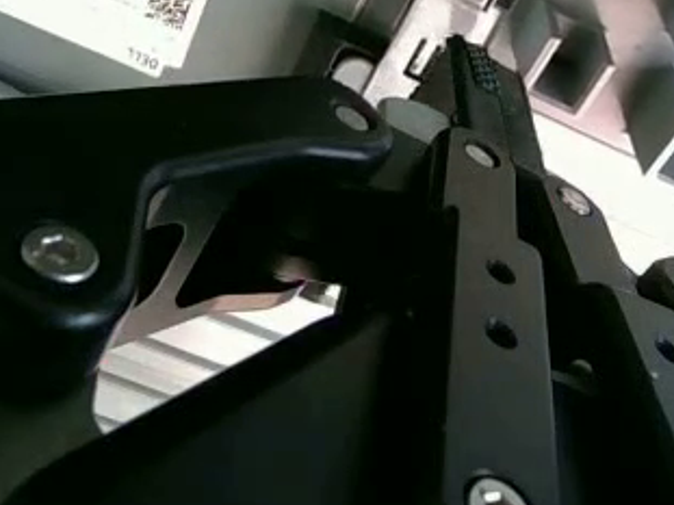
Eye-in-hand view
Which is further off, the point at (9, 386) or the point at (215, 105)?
the point at (215, 105)
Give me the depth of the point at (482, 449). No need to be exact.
72 mm
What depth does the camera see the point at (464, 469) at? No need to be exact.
70 mm
